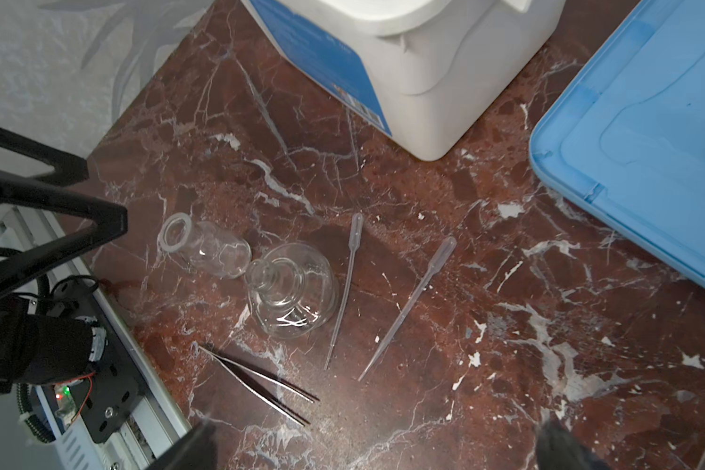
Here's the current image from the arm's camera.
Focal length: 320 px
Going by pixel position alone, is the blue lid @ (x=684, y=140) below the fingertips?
nope
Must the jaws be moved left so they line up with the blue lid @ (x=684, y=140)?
nope
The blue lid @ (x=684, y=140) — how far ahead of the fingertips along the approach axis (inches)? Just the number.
7.8
